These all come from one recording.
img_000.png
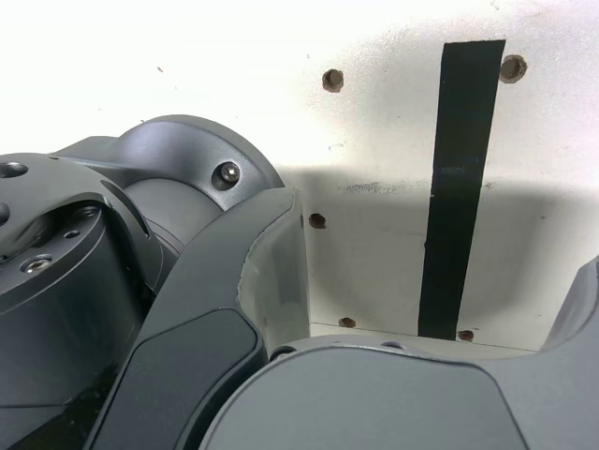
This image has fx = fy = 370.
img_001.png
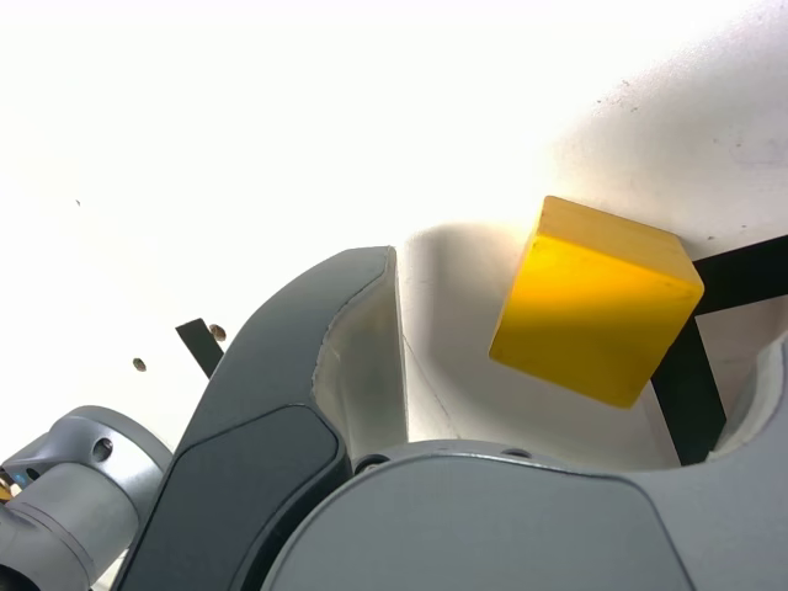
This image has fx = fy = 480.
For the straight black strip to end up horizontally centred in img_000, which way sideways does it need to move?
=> left
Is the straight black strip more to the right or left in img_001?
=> right
